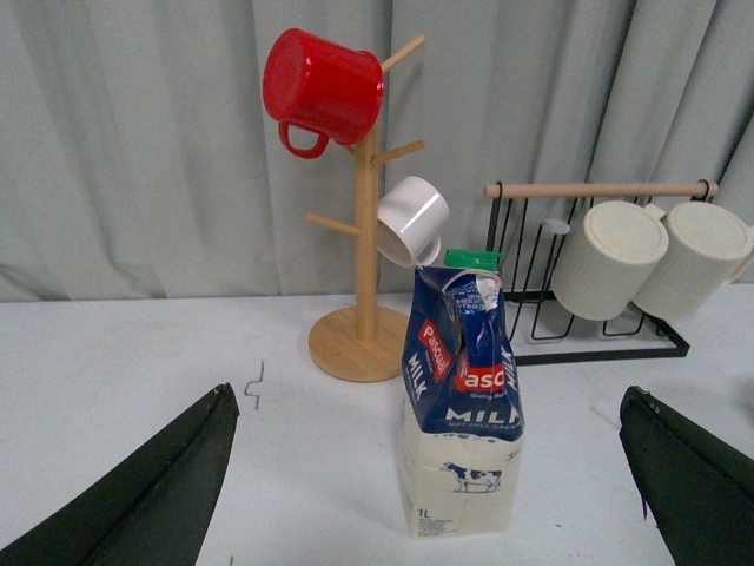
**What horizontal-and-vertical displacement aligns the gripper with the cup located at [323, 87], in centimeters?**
left: 4.7 and up: 2.7

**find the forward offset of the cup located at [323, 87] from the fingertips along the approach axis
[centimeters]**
28.4

